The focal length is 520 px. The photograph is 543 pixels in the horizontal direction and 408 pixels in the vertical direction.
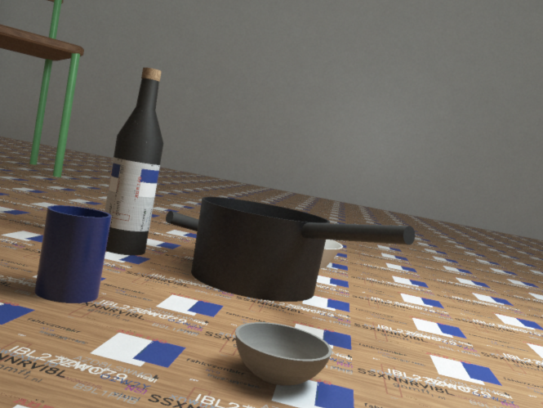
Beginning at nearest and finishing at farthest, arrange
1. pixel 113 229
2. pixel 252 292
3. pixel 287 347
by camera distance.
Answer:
pixel 287 347
pixel 252 292
pixel 113 229

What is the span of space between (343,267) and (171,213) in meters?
0.40

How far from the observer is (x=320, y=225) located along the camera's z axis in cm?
69.9

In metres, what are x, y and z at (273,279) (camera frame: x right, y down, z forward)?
(0.003, 0.103, 0.719)

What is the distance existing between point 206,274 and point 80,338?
0.934ft

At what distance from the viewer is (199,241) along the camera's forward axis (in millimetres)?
765

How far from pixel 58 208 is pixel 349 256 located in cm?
80.0

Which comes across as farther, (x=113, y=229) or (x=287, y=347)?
(x=113, y=229)

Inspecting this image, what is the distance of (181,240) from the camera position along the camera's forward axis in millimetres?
1041

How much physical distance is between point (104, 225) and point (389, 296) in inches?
20.55

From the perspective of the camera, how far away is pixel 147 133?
0.82 metres

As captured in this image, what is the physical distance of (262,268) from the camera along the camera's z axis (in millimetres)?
714

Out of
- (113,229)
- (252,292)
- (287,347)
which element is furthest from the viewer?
(113,229)

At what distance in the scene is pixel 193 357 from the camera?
1.570 feet

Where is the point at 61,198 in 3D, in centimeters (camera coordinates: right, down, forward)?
(-53.6, -1.4, 130.9)

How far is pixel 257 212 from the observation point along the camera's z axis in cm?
90.1

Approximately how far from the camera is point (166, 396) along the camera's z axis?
39.6 centimetres

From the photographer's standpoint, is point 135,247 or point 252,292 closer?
point 252,292

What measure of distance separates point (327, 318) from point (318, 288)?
0.545 ft

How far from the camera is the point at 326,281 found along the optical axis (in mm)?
917

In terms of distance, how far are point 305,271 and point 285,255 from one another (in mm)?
46

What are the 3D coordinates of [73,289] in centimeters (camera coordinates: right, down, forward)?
(-21.4, 9.3, 55.6)
